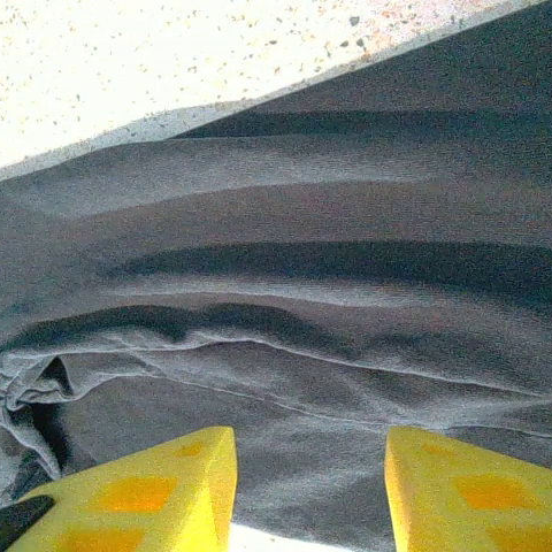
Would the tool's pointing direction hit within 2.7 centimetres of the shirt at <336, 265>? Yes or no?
yes

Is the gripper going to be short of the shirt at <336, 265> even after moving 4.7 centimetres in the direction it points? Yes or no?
yes

